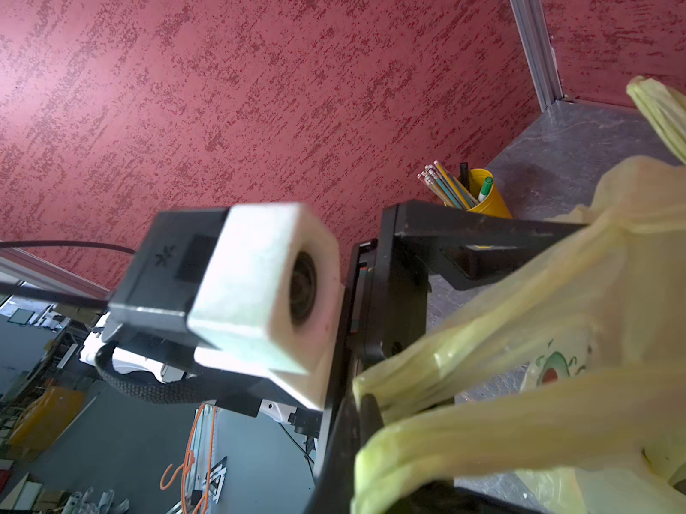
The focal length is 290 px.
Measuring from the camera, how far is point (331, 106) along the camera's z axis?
1.858ft

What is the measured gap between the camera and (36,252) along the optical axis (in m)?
0.575

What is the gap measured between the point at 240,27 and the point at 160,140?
0.754ft

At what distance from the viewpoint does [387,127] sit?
618 mm

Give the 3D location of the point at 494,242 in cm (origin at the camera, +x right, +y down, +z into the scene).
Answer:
(6.2, -0.5, 11.5)

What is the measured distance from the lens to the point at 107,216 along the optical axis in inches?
22.54

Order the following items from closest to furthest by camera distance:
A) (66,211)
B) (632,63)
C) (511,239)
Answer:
1. (511,239)
2. (632,63)
3. (66,211)

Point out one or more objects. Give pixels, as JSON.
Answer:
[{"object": "bag", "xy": [525, 427]}]

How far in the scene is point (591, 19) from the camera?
0.478 metres

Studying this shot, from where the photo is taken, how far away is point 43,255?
22.86 inches

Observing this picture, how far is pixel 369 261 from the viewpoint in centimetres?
14.2

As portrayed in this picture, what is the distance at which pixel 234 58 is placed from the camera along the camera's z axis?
48.9 centimetres

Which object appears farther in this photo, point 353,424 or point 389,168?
point 389,168

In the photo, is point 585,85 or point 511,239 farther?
point 585,85

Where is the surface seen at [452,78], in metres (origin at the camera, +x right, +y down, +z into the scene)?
(0.231, -0.353, 0.597)

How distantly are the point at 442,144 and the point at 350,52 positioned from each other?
283 mm

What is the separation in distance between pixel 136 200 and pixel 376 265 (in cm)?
61.0

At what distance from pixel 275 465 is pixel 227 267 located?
2.374 feet
